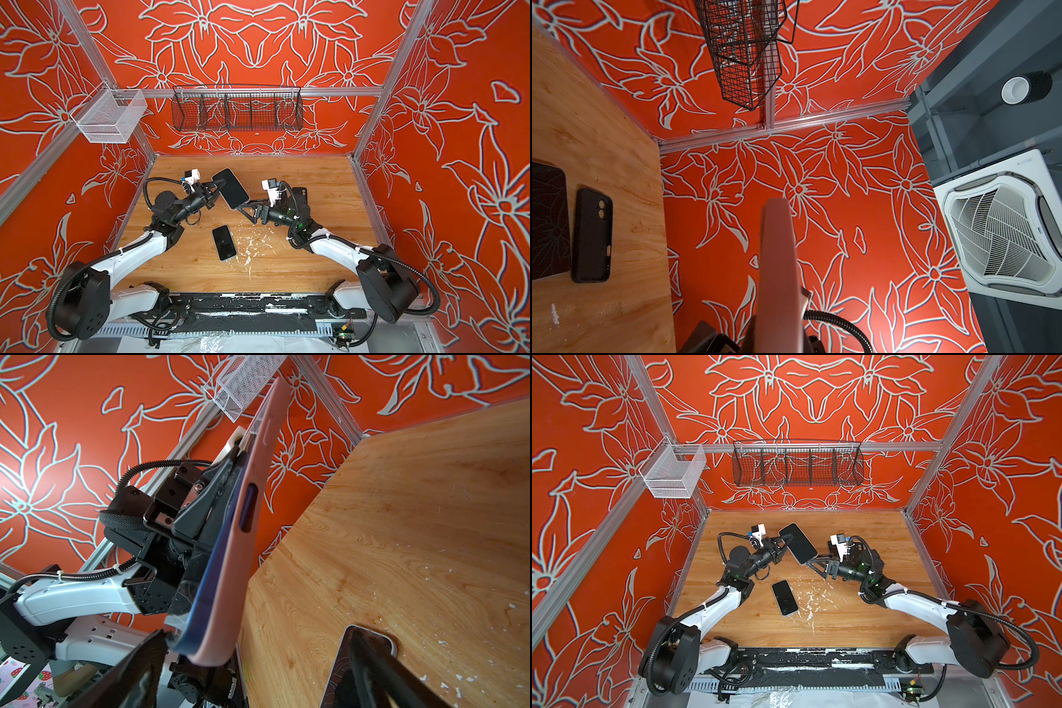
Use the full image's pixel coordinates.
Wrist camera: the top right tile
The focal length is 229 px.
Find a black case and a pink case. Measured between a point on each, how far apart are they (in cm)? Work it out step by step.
Black case: pixel (592, 235), depth ≈ 39.8 cm
Pink case: pixel (780, 282), depth ≈ 6.7 cm
Difference across the image ≈ 31.6 cm
Depth difference = 39.8 - 6.7 = 33.1 cm
Distance = sqrt(difference across the image^2 + depth difference^2) = sqrt(31.6^2 + 33.1^2) = 45.8 cm
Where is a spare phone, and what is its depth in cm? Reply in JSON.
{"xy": [541, 220], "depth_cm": 30.8}
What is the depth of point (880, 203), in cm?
80.9
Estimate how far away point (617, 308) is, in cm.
43.4
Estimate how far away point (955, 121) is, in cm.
251.8
